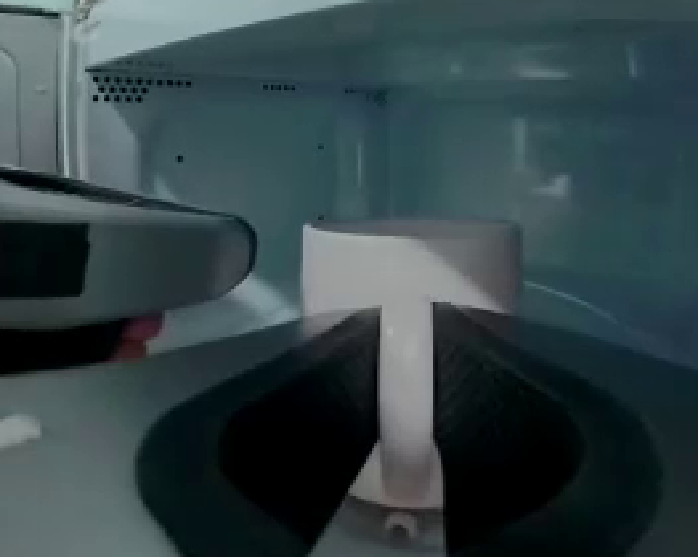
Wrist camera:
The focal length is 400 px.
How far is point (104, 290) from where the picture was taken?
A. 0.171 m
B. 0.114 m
B.
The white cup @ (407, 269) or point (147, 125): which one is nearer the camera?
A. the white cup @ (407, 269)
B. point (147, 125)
A.
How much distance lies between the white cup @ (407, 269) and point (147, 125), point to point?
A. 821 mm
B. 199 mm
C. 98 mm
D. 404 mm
B.
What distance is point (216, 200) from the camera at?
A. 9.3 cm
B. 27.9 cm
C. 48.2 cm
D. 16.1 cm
B.
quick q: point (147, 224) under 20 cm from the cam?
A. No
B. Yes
B.
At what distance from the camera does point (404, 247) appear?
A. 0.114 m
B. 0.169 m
A.
